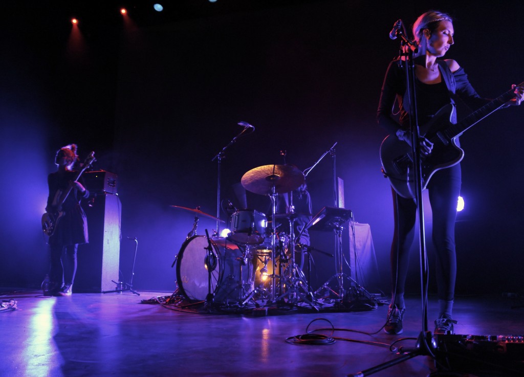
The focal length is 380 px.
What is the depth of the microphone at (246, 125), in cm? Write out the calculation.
Edges: (237, 122), (255, 129)
Real size parallel to the image plane ≈ 24.3 cm
Size in pixels = sqrt((255 - 237)^2 + (129 - 122)^2) = 19 px
Depth = focal length * real size / size in pixels = 380 * 24.3 / 19 = 486.0 cm
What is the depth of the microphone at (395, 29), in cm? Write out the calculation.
Edges: (401, 20), (391, 39)
Real size parallel to the image plane ≈ 10.9 cm
Size in pixels = sqrt((401 - 391)^2 + (39 - 20)^2) = 21 px
Depth = focal length * real size / size in pixels = 380 * 10.9 / 21 = 197.2 cm
